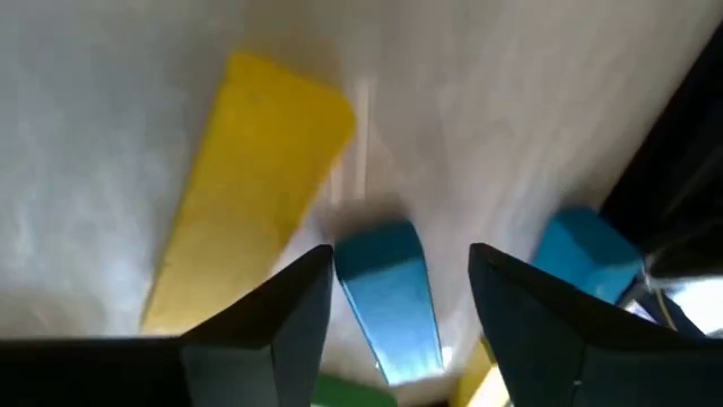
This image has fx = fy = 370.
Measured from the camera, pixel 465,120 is 9.6 centimeters away.
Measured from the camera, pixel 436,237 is 12.4 centimeters away.
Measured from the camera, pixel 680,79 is 10.1 centimeters away.
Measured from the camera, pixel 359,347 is 16.0 centimeters away.
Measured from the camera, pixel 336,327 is 14.6 centimeters away.
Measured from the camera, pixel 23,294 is 10.3 centimeters away.
